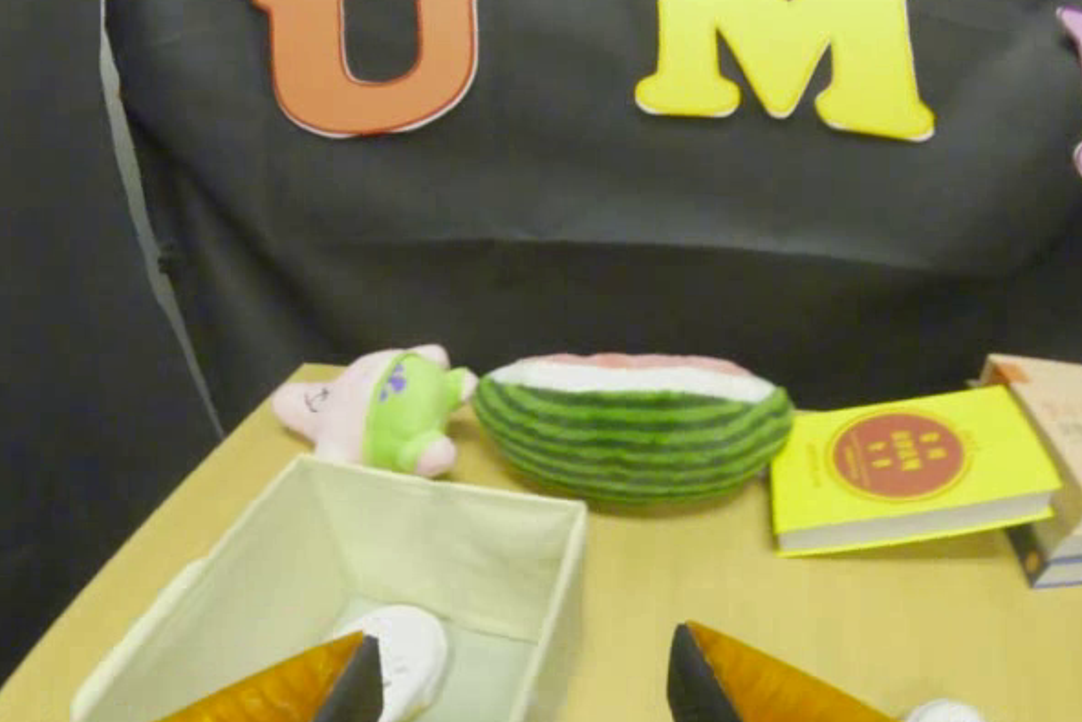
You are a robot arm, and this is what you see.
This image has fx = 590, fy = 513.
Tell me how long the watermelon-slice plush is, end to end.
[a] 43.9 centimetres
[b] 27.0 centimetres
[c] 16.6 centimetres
[b] 27.0 centimetres
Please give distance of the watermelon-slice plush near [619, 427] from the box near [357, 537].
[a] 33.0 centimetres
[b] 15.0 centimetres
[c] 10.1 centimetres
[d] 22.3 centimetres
[d] 22.3 centimetres
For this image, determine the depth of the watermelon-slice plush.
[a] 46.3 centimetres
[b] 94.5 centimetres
[a] 46.3 centimetres
